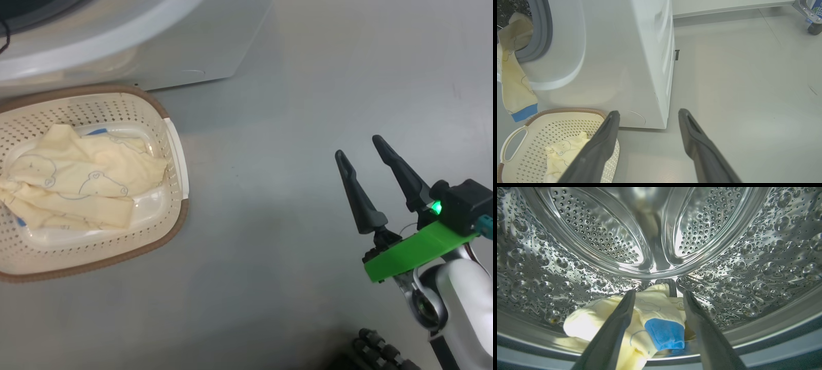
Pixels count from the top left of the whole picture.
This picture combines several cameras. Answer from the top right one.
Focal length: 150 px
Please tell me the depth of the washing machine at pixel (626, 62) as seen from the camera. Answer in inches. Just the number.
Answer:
10.3
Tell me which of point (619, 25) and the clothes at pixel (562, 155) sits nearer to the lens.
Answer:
point (619, 25)
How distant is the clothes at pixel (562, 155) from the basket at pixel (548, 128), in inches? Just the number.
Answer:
4.4
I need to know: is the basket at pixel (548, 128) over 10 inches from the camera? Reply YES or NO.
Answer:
YES
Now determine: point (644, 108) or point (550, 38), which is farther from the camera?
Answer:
point (644, 108)
